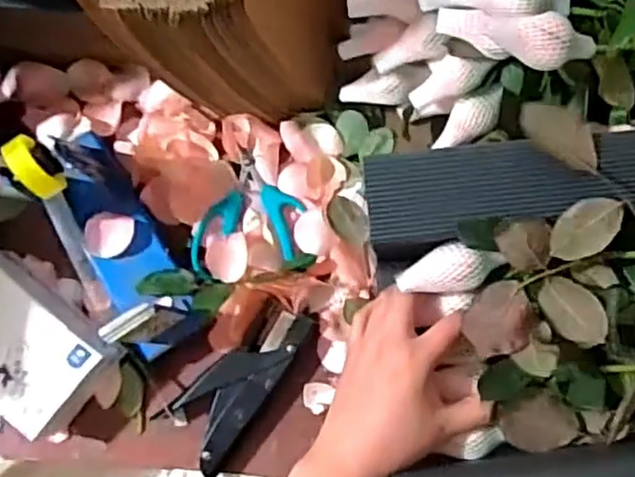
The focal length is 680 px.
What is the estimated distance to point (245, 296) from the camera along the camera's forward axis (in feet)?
1.982

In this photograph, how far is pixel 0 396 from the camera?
59.4 cm

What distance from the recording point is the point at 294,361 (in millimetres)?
617

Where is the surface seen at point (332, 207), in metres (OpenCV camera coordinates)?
(0.015, -0.027, 0.611)

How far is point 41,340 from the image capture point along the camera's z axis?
59.7 centimetres

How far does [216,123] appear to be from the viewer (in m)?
0.659

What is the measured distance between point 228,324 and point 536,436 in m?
0.282

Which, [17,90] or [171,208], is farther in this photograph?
[17,90]

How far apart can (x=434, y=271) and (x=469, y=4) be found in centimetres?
18.3

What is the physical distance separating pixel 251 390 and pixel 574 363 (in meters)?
0.281

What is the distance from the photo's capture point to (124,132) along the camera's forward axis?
2.188 ft

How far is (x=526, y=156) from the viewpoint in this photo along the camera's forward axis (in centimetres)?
40.9

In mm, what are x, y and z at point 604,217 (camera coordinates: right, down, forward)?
(183, -13, 411)

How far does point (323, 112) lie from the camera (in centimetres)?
63.7

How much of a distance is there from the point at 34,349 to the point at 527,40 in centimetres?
45.8

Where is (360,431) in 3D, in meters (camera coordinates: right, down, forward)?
(0.029, 0.125, 0.442)

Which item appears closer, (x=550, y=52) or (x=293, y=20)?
(x=550, y=52)

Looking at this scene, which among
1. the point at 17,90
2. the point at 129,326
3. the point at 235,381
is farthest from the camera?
the point at 17,90

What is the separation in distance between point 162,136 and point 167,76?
76mm

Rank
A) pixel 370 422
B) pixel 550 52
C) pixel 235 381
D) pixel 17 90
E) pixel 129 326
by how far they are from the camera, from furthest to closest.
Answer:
pixel 17 90, pixel 235 381, pixel 129 326, pixel 370 422, pixel 550 52

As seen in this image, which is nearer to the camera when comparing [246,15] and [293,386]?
[246,15]

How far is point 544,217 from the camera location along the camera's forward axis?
0.416m

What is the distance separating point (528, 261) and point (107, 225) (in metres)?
0.369
